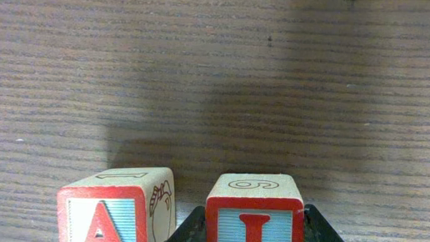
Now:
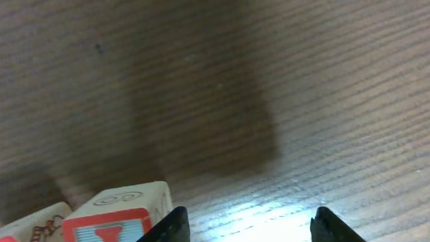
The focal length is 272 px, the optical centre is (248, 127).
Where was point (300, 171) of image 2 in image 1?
[407, 240]
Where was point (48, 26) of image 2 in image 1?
[234, 3]
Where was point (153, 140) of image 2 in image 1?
[280, 148]
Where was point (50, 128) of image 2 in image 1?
[190, 96]
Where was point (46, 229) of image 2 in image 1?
[159, 192]
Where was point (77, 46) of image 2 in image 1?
[252, 31]
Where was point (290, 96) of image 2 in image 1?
out of view
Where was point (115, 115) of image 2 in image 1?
[255, 109]
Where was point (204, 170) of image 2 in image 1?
[314, 198]
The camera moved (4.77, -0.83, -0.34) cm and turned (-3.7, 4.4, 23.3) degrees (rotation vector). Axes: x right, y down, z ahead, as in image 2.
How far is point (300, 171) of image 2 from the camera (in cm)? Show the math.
Match in image 1: (407, 240)
Lens distortion: small
With the camera's turn undone = (407, 240) rotated by (3.7, -4.4, -23.3) degrees = (404, 153)
Disparity in x = 404 - 300 = 104 px
Pixels from centre = 404 - 248 = 156 px
Depth = (focal length * move right - pixels from centre * move ahead) / disparity = (272 * 4.77 - 156 * (-0.34)) / 104 = (1297.44 - (-53.04)) / 104 = 1350.48 / 104 = 13.0 cm
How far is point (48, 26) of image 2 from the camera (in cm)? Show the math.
Match in image 1: (234, 3)
Lens distortion: small
With the camera's turn undone = (234, 3) rotated by (3.7, -4.4, -23.3) degrees = (159, 1)
Disparity in x = 159 - 48 = 111 px
Pixels from centre = 159 - 248 = -89 px
Depth = (focal length * move right - pixels from centre * move ahead) / disparity = (272 * 4.77 - (-89) * (-0.34)) / 111 = (1297.44 - 30.26) / 111 = 1267.18 / 111 = 11.4 cm
